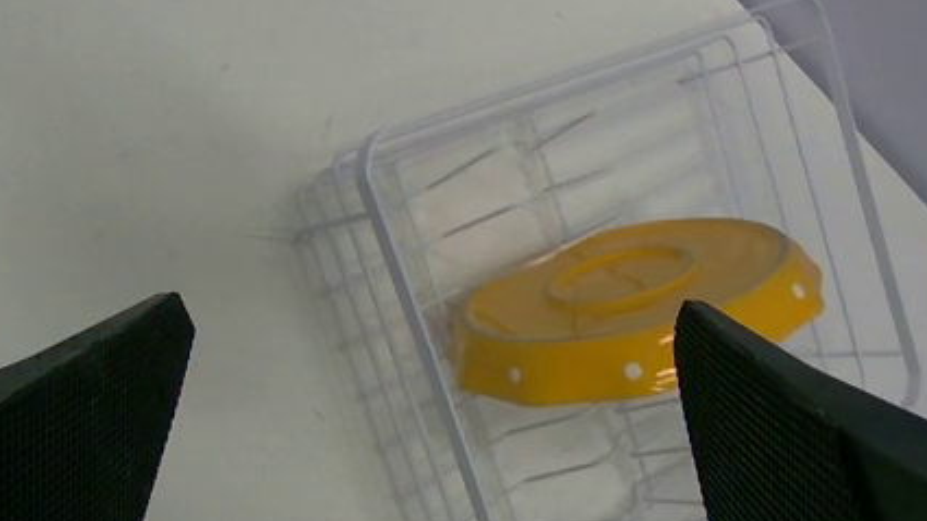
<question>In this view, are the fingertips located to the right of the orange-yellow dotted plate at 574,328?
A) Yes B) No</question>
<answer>B)</answer>
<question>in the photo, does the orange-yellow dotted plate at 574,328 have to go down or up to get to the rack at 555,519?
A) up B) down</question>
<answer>B)</answer>
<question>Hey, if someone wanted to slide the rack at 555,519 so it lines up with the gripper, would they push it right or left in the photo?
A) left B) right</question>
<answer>A)</answer>
